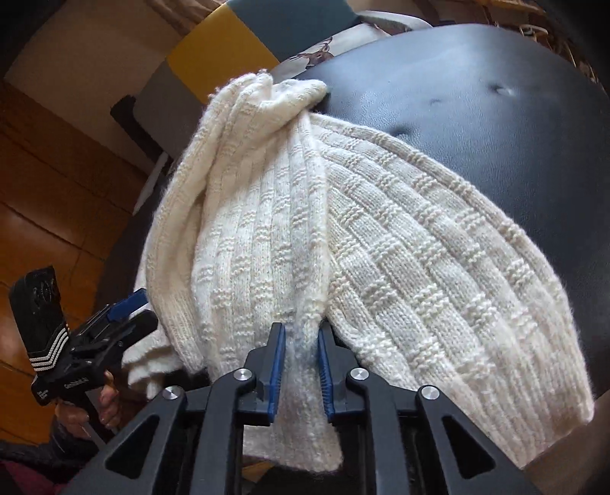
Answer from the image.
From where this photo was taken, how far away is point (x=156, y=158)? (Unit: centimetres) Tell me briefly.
Point (x=156, y=158) appears at a camera distance of 108.6 cm.
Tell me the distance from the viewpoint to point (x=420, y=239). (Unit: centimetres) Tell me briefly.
The distance from the camera to point (x=420, y=239) is 11.4 cm.
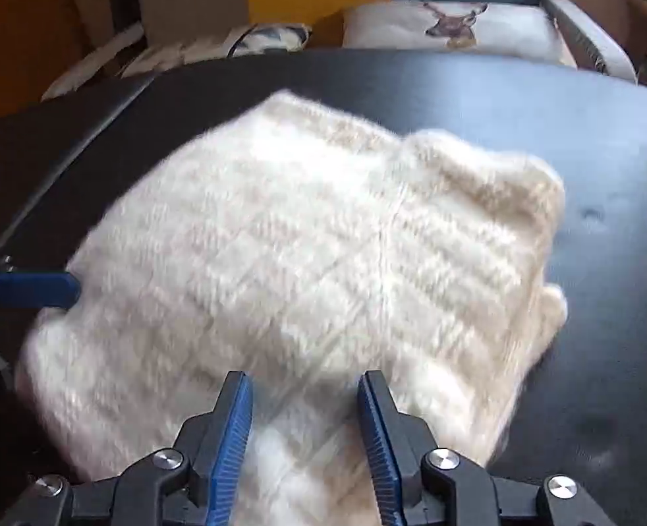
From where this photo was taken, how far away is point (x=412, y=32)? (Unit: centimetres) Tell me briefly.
Point (x=412, y=32) appears at a camera distance of 73.4 cm.
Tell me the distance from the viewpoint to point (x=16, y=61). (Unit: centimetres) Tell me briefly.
The distance from the camera to point (x=16, y=61) is 102.0 cm.
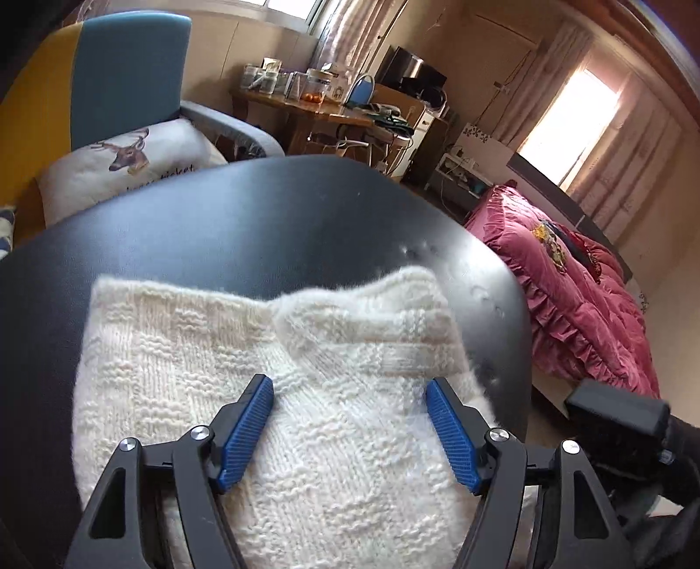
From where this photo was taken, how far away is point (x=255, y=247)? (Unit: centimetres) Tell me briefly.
Point (x=255, y=247) appears at a camera distance of 26.3 cm.
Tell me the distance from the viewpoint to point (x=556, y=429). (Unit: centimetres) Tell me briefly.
The distance from the camera to point (x=556, y=429) is 90.3 cm.
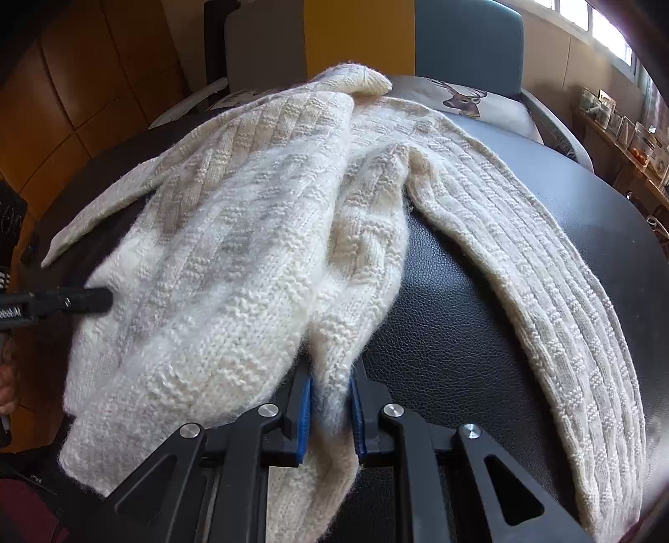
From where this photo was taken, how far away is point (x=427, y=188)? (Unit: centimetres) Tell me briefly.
Point (x=427, y=188) appears at a camera distance of 17.8 cm.
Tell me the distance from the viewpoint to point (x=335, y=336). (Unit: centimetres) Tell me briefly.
The distance from the camera to point (x=335, y=336) is 10.6 cm.
